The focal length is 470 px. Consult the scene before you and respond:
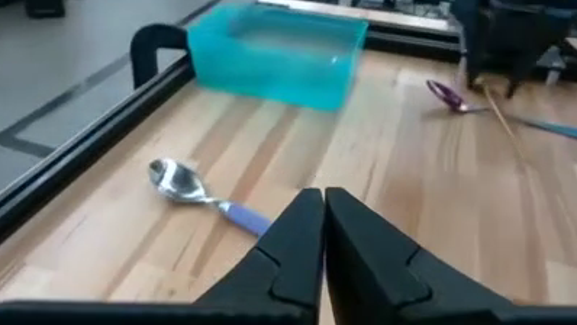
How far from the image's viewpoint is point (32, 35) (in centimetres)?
278.8

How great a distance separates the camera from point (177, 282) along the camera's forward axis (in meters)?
0.31

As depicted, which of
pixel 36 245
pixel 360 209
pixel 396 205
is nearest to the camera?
pixel 360 209

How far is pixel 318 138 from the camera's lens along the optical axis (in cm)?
46.0

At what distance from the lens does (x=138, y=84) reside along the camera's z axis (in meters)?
0.60

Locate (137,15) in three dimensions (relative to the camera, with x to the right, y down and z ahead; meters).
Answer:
(-1.041, -1.012, 3.148)

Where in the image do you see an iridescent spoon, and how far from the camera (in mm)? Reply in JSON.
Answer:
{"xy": [454, 95], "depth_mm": 532}

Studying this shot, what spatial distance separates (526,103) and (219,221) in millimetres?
391

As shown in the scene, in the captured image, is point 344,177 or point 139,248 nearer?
point 139,248

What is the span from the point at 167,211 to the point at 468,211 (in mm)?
239

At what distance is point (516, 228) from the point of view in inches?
14.45

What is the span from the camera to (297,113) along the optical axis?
19.65 inches

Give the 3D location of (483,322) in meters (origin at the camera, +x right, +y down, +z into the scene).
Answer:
(0.017, 0.014, 0.042)

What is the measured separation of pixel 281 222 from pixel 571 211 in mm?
383

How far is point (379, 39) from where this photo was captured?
64.9cm

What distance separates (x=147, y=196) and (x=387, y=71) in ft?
1.16

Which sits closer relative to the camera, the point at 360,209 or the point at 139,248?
the point at 360,209

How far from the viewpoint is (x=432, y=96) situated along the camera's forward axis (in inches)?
21.45
